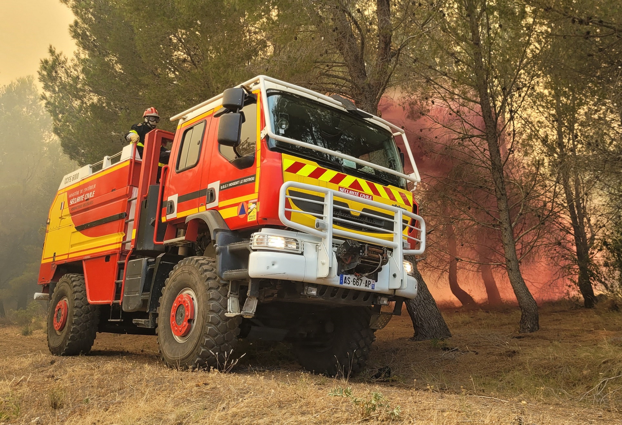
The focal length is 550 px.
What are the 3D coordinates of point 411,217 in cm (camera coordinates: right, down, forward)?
(114, 6, 618)

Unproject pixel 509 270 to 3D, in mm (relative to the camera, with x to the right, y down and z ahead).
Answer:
(3598, 1051, 9938)

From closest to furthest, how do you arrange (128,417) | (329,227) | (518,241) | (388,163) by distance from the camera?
(128,417) < (329,227) < (388,163) < (518,241)

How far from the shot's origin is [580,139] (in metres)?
8.61

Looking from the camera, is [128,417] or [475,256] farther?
[475,256]

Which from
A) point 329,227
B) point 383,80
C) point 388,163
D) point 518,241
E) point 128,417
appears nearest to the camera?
point 128,417

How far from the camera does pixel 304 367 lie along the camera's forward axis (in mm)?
7086

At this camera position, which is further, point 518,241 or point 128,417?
point 518,241

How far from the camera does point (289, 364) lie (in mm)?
7938

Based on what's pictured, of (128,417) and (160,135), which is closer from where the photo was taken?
(128,417)

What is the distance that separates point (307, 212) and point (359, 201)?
22.9 inches

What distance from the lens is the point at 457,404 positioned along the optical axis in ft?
13.6

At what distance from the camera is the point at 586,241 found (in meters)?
13.3

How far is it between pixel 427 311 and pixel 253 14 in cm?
598

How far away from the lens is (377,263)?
5480 mm

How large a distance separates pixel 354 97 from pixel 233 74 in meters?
2.23

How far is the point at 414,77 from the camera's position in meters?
10.1

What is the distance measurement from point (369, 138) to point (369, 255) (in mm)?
1848

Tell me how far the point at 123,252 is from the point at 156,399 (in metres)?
3.72

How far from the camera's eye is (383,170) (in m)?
6.18

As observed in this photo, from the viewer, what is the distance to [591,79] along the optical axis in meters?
8.55

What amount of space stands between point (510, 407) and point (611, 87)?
5.41m

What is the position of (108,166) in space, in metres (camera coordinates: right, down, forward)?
(-2.99, -0.68, 8.09)
